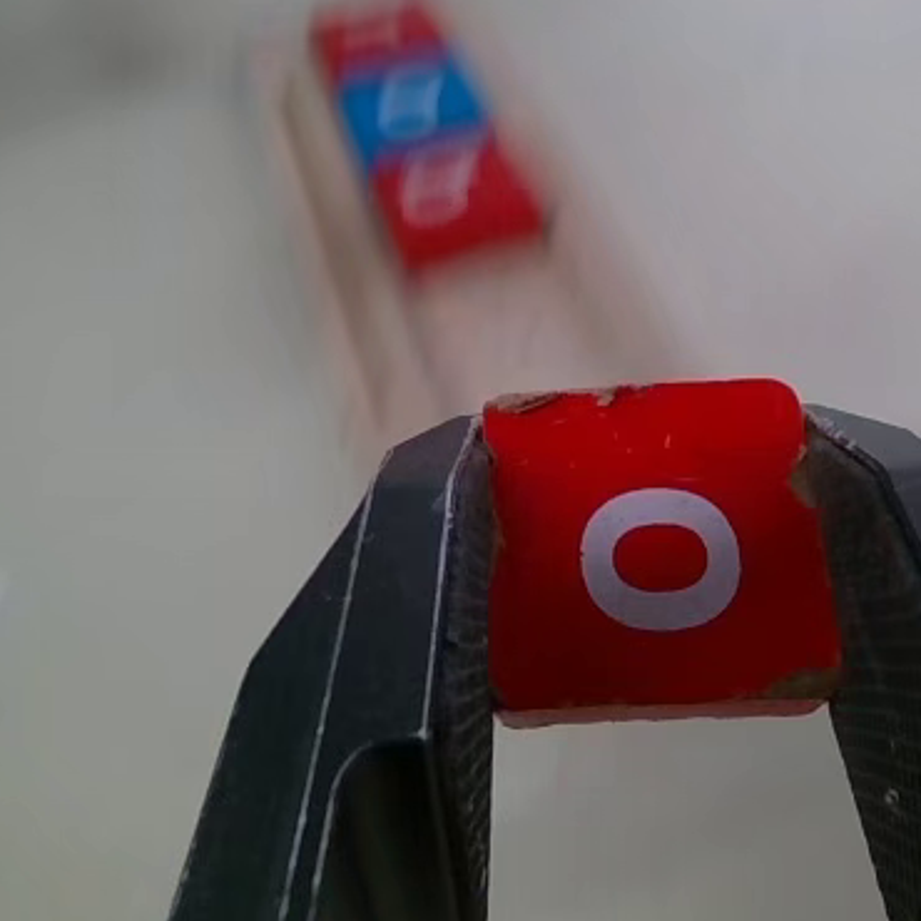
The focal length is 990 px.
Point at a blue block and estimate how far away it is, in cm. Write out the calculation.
Position in the image: (409, 103)
Edges: (346, 130), (470, 80)
Size in pixels = √((470 − 346)² + (130 − 80)²) = 134 px
Real size ≈ 3.1 cm
Depth = focal length × real size / size in pixels = 990 × 3.1 / 134 = 22.9 cm
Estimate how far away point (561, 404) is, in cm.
10.0
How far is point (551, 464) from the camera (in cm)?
9.6
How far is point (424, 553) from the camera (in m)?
0.07
